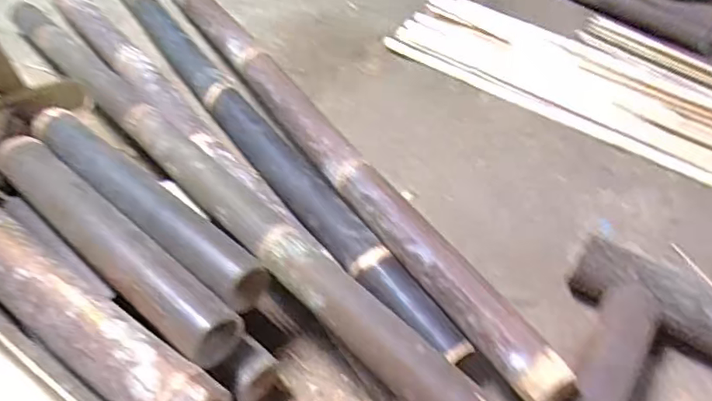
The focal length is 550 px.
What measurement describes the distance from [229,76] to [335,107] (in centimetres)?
25.0

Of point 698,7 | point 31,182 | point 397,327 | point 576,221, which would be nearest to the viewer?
point 397,327

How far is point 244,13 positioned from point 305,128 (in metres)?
0.61

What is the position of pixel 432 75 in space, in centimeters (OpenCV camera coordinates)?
(16.5, -26.8, 118.3)

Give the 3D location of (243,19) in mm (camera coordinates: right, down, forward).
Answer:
(-285, -455, 1378)

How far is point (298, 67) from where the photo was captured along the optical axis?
3.968 feet

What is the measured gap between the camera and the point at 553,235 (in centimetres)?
85.7

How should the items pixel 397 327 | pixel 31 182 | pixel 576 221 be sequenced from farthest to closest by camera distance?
pixel 576 221 > pixel 31 182 > pixel 397 327

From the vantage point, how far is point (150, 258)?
69.8cm

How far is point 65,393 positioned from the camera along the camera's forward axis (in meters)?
0.60

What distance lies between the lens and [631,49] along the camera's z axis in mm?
1180

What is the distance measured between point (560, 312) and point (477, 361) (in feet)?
0.57

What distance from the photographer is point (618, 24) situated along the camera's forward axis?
1.29m

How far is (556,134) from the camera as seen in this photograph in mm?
1018

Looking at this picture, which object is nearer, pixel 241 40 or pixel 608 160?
pixel 608 160

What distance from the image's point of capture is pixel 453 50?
4.077 ft

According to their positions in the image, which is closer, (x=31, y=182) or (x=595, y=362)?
(x=595, y=362)

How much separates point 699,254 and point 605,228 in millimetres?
149

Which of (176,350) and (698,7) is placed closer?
(176,350)

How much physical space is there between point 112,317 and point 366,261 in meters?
0.34

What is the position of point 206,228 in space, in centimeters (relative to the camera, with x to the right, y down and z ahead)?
(-20.7, 3.9, 75.3)

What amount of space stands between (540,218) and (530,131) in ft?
0.70

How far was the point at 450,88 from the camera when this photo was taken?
1.14m
